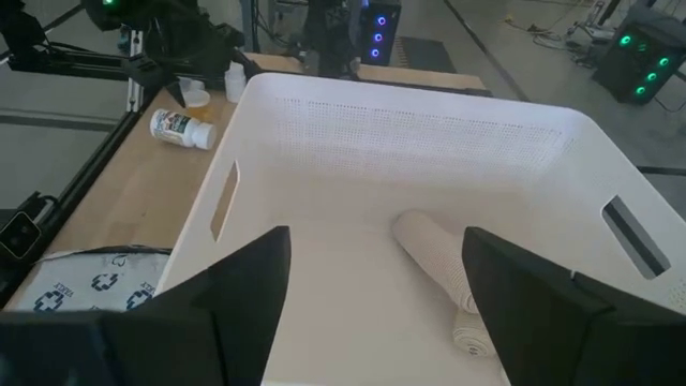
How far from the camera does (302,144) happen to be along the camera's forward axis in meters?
0.421

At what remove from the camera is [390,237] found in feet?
1.628

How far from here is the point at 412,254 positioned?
0.467 meters

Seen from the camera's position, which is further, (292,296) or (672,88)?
(672,88)

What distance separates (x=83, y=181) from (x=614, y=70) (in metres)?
4.666

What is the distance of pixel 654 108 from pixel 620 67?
550 millimetres

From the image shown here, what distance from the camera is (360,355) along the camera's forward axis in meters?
0.373

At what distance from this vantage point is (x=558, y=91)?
3375 mm

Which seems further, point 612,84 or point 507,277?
point 612,84

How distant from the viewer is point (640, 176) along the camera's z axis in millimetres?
306

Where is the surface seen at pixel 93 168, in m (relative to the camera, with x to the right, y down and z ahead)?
(-0.382, -0.035, 0.527)

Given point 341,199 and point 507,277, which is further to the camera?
point 341,199

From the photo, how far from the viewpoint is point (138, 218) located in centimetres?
47.9

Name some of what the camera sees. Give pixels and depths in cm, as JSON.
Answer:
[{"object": "beige bandage roll", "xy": [435, 249], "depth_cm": 45.6}]

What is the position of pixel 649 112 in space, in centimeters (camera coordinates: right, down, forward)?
(297.2, -76.7, 327.2)

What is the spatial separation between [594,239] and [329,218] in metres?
0.316

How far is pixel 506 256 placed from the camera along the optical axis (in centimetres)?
8.3

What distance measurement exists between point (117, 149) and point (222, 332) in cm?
63.1
